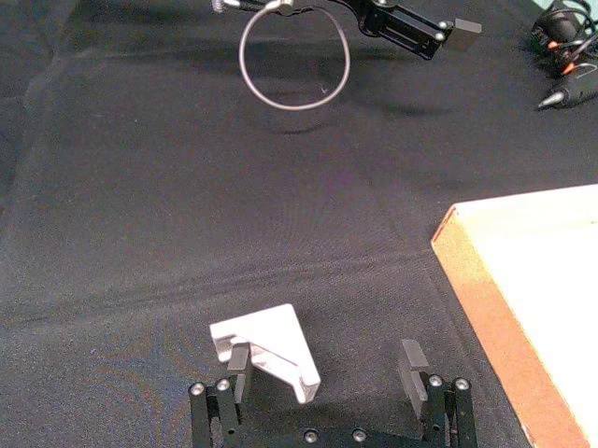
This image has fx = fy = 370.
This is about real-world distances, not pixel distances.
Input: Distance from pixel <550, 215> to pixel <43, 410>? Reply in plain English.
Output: As the crow flies, pixel <43, 410> to pixel <550, 215> is 12.3in.
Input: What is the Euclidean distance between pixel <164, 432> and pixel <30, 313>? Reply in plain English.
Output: The segment joining pixel <164, 432> and pixel <30, 313> has a length of 4.0in.
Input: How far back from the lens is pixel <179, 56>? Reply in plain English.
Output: The image puts pixel <179, 56> at a depth of 14.0in.
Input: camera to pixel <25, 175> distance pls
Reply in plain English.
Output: Pixel <25, 175> appears at a camera distance of 10.0in.
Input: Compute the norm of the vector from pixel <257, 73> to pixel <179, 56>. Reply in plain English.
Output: The estimated distance from pixel <179, 56> to pixel <257, 73> is 3.1in.
